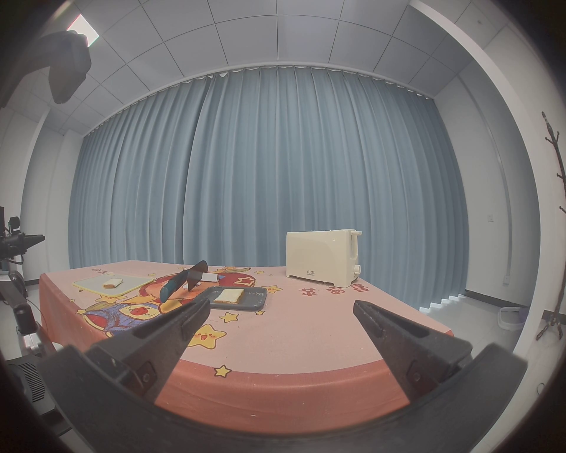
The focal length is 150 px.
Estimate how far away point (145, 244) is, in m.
1.239
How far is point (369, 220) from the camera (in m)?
1.232
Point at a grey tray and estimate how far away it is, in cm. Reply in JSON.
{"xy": [252, 301], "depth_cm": 32.2}
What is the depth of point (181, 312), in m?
0.071
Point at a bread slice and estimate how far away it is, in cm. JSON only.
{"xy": [228, 296], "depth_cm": 32.5}
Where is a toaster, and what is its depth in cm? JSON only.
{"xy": [317, 255], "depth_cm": 44.7}
